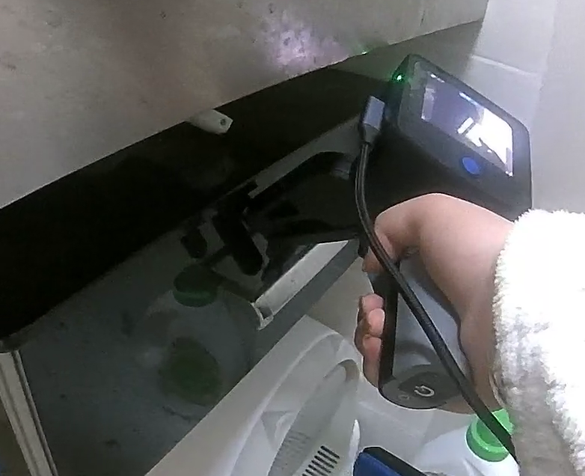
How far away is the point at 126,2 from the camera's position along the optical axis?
110 millimetres

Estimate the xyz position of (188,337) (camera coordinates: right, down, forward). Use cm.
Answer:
(-6.3, 6.1, 33.2)

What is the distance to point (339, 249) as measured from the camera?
43.8cm

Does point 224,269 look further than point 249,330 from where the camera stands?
No

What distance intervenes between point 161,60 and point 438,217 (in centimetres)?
13.4

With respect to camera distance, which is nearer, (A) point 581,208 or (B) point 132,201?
(B) point 132,201

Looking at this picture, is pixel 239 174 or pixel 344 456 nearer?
pixel 239 174

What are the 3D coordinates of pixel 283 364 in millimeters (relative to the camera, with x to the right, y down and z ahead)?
(-7, 121, 530)

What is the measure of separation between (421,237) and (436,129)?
0.211ft

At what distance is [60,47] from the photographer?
0.098m

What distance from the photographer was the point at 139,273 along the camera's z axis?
267 mm

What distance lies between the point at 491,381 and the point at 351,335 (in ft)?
1.792

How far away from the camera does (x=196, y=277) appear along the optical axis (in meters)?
0.315

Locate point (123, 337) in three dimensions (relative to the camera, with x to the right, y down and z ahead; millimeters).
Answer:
(-86, 51, 272)

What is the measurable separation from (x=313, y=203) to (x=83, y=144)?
0.683 ft

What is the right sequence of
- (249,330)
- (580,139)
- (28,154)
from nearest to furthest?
(28,154) → (249,330) → (580,139)

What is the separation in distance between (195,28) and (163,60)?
1.4cm

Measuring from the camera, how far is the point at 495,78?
19.61 inches

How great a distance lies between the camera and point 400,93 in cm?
27.0

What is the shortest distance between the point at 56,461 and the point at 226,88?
21.9 centimetres

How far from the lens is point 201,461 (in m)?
0.479

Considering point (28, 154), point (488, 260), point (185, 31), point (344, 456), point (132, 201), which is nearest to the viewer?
point (28, 154)

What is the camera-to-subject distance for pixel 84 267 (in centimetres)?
24.8
